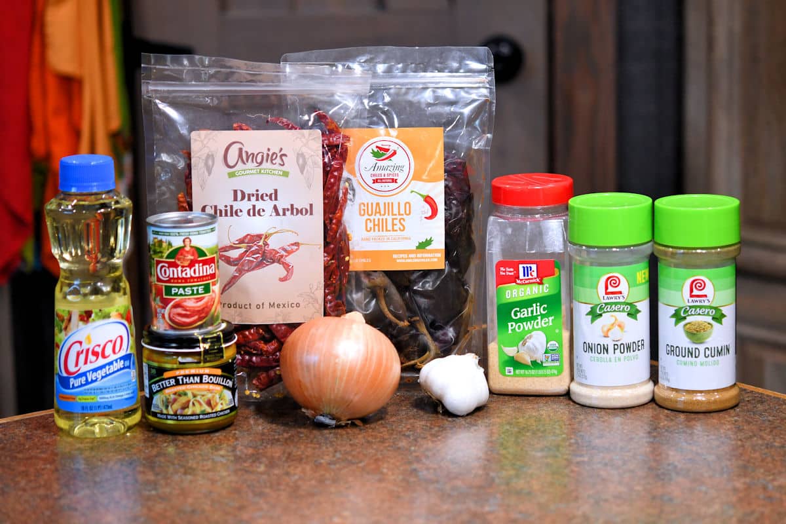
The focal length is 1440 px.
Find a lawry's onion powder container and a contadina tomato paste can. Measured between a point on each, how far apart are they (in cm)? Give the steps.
Lawry's onion powder container: at (610, 298), depth ≈ 106.4 cm
Contadina tomato paste can: at (183, 271), depth ≈ 103.0 cm
Offset in the image plane ≈ 31.1 cm
Depth offset = 106.4 - 103.0 = 3.4 cm
Straight-line distance = √(offset in the image plane² + depth offset²) = √(31.1² + 3.4²) = 31.3 cm
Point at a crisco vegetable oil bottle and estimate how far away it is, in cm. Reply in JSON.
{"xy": [93, 300], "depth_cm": 104.4}
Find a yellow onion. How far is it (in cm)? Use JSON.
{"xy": [338, 367], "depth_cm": 103.7}
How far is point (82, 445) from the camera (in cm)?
104.8
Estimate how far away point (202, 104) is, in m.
1.127
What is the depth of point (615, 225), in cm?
105.7
